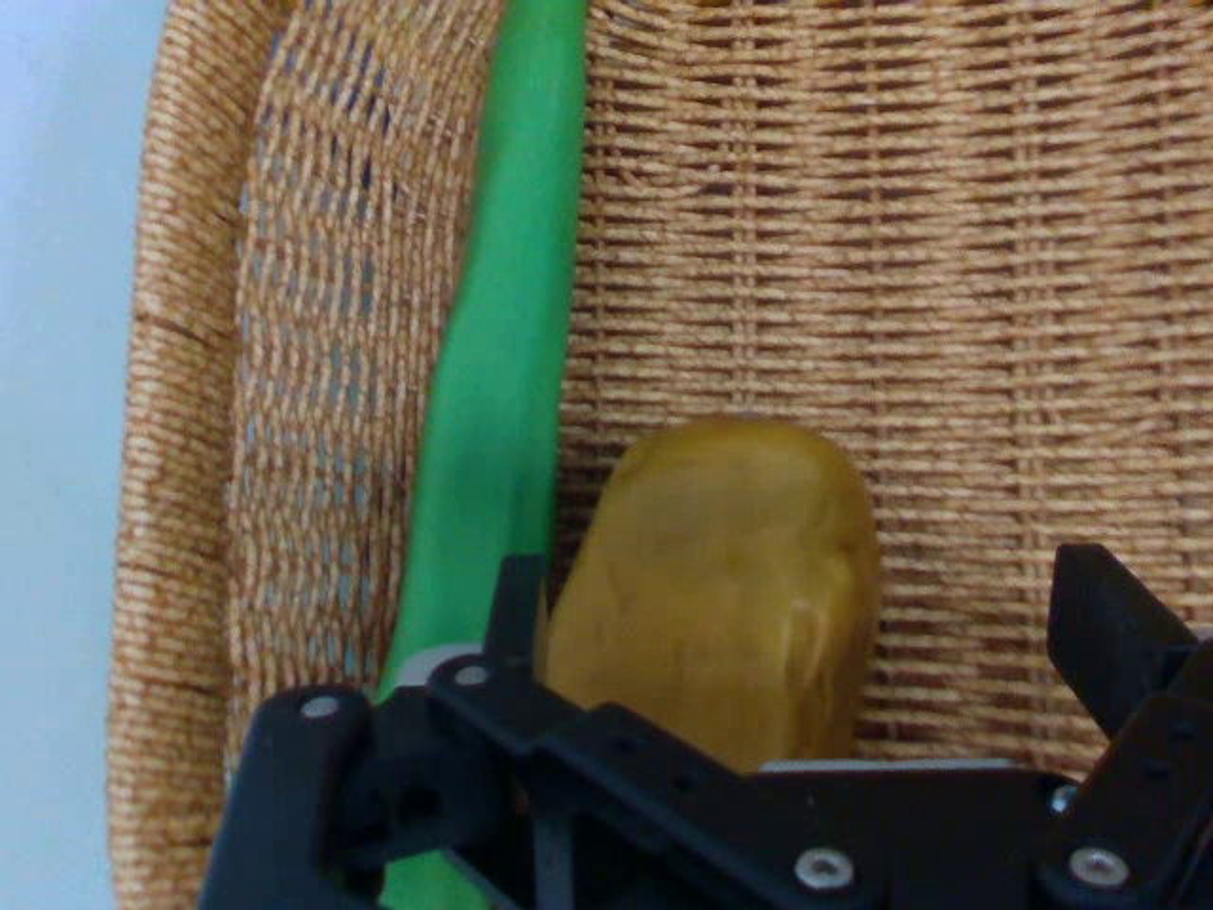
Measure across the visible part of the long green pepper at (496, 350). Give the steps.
Actual size ≈ 2.4 cm
Edges: (444, 342), (562, 362)
Apparent size = √((562 - 444)² + (362 - 342)²) = 120 px
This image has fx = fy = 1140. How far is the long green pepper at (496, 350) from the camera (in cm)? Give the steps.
Depth = focal length · actual size / apparent size = 1140 · 2.4 / 120 = 22.8 cm
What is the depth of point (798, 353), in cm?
24.9
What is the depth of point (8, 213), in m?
0.32
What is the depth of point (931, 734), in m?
0.23
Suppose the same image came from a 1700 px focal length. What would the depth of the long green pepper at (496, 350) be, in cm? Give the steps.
Depth = focal length · actual size / apparent size = 1700 · 2.4 / 120 = 34.0 cm
